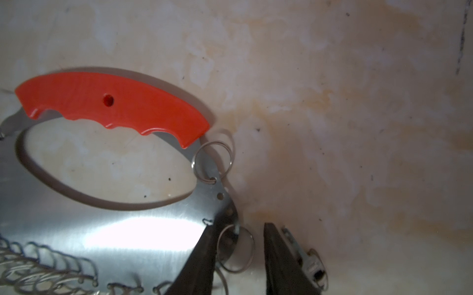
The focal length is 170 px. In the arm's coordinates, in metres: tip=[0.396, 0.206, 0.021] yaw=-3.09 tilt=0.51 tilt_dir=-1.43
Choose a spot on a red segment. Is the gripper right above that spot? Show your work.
Red segment: at (115, 100)
Going straight down, the gripper lands at: (237, 232)
Offset right in the image ≈ -0.070 m
Offset up in the image ≈ 0.075 m
Image right, in the arm's axes = (cos(yaw), sin(yaw)) = (cos(-3.09), sin(-3.09)) = (-0.999, -0.052)
Image up, in the arm's axes = (-sin(yaw), cos(yaw)) = (0.052, -0.999)
Move = offset right · image right + offset up · image up = -0.070 · (-0.999, -0.052) + 0.075 · (0.052, -0.999) = (0.074, -0.071) m
New position = tip + move = (0.396, 0.206) + (0.074, -0.071) = (0.470, 0.135) m
Distance to move = √(0.074² + (-0.071)²) = 0.103 m
Lined up (within 0.02 m)? 0.103 ≥ 0.02, so no
